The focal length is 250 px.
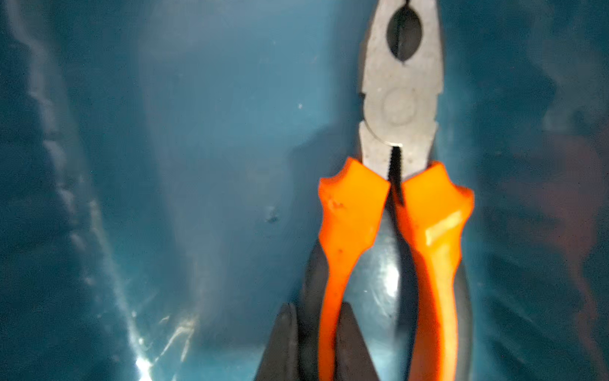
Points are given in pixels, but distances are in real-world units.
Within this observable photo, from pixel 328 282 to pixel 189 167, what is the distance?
6.1cm

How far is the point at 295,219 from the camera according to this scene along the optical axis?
9.5 cm

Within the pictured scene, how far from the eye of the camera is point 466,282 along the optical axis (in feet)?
0.256

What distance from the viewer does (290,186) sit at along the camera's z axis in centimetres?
9.3

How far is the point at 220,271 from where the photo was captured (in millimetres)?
99

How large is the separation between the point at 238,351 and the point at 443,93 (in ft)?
0.391

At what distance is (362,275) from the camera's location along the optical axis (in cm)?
9.8

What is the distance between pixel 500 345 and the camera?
83 millimetres

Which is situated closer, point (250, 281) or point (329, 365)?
point (329, 365)

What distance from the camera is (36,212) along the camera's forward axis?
0.091 metres

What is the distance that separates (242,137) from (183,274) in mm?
55

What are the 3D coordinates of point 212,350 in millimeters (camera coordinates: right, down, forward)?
(-37, 60, 105)

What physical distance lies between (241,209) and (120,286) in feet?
0.187

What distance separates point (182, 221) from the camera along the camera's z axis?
0.313ft

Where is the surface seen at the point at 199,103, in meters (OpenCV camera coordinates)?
(-0.037, -0.029, 0.087)
